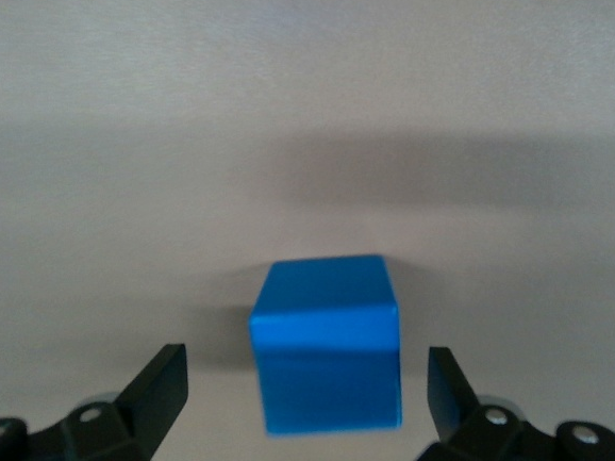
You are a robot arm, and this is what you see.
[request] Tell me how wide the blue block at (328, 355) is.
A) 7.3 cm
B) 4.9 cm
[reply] B
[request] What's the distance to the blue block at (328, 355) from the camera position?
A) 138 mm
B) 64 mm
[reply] A
